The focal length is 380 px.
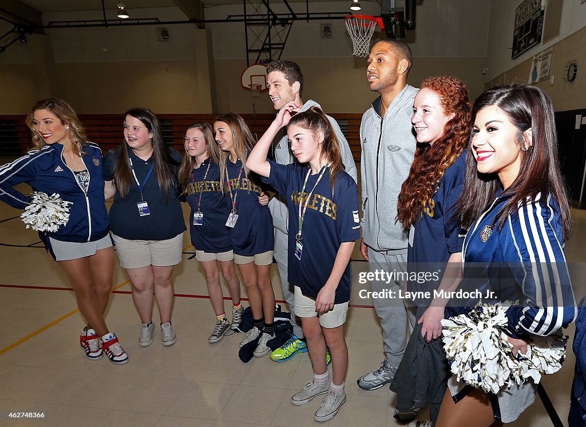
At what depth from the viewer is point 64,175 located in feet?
8.76

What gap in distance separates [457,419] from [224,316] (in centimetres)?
219

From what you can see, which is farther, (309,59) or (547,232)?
(309,59)

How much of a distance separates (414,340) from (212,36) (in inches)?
638

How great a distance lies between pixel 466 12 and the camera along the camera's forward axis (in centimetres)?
1364

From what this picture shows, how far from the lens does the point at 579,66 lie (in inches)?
281

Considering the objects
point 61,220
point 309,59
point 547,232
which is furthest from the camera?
point 309,59

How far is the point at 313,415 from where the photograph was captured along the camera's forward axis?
232 cm

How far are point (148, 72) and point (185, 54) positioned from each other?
178cm

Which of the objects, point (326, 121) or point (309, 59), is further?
point (309, 59)

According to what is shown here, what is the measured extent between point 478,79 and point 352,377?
1467 centimetres

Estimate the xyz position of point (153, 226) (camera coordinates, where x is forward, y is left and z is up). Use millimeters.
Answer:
(2883, 1056, -97)

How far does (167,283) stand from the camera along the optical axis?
3.14m

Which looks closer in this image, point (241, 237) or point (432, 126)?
point (432, 126)

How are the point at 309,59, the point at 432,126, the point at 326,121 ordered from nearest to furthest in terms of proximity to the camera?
the point at 432,126 → the point at 326,121 → the point at 309,59

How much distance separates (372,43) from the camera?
14.1 metres

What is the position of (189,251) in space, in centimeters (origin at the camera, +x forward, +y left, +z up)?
(555, 150, -55)

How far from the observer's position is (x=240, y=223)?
2.88 metres

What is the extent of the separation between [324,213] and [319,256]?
9.6 inches

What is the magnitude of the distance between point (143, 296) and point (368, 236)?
190cm

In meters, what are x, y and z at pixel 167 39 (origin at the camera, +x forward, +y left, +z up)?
(15.62, 5.11, 7.13)

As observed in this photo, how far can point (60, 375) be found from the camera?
2.79 meters

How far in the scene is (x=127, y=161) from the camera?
284 cm
